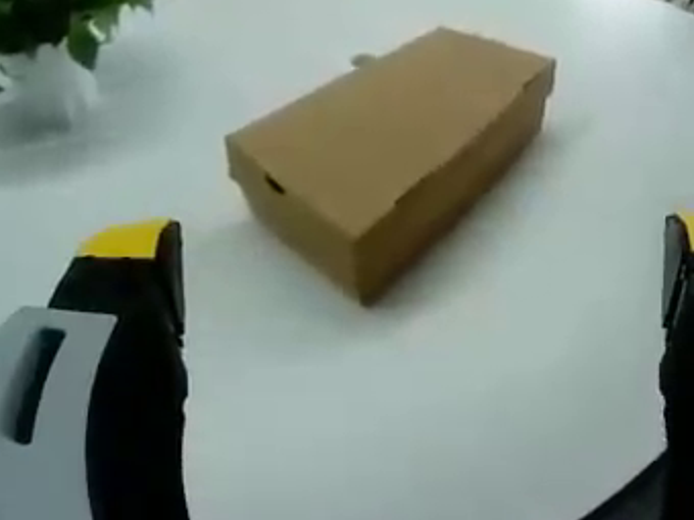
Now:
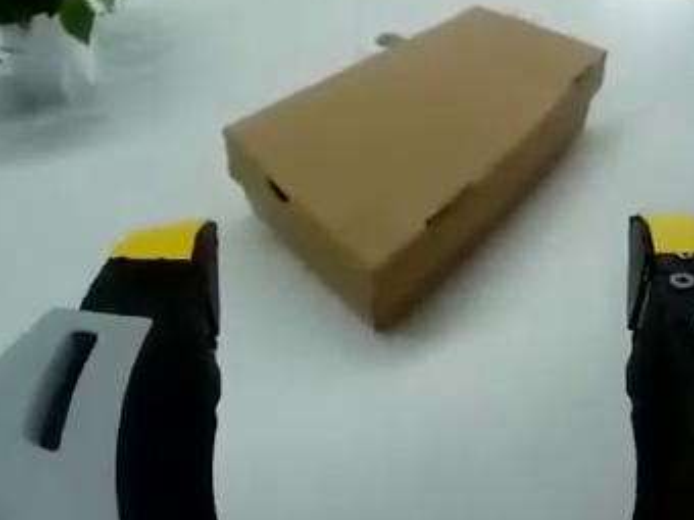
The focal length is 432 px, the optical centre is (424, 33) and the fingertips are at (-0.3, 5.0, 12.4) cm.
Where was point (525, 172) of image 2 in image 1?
[486, 163]
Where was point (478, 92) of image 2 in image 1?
[440, 99]
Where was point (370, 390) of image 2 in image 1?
[357, 354]
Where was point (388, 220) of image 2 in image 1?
[366, 202]
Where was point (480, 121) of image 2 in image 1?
[441, 122]
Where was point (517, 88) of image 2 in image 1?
[474, 94]
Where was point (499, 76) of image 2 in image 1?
[457, 85]
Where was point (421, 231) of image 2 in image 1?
[392, 210]
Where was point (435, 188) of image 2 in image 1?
[404, 176]
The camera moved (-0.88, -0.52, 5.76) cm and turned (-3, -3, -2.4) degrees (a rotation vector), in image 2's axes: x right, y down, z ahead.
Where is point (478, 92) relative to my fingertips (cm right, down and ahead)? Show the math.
Match in image 1: (440, 99)
Lens distortion: small
With the camera's turn undone = (440, 99) rotated by (3, 3, 2.4) degrees = (460, 77)
Parallax in x = 460 - 478 = -18 px
Pixels from centre = 460 - 424 = 36 px
Depth = (focal length * move right - pixels from centre * move ahead) / parallax = (432 * (-0.88) - 36 * 5.76) / (-18) = (-380.16 - 207.36) / (-18) = -587.52 / (-18) = 32.6 cm
Right of the camera = (x - centre x) * depth / focal length = (478 - 424) * 32.6 / 432 = 4.1 cm
Down from the camera = (y - centre y) * depth / focal length = (92 - 33) * 32.6 / 432 = 4.5 cm
From the fingertips = (right, down, depth) - fingertips = (4.1, 4.5, 32.6) - (-0.3, 5.0, 12.4) = (4.4, -0.5, 20.2) cm
Would closing now pinch that exact spot? no
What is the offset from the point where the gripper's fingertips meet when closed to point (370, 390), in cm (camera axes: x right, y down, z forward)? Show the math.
Match in image 1: (357, 354)
Lens distortion: too large to triangulate
Estimated depth ~ 18.9 cm
Right of the camera ~ -3.2 cm
Down from the camera ~ 21.2 cm
From the fingertips = (right, down, depth) - fingertips = (-3.2, 21.2, 18.9) - (-0.3, 5.0, 12.4) = (-2.9, 16.2, 6.5) cm
Would closing now pinch that exact spot? no
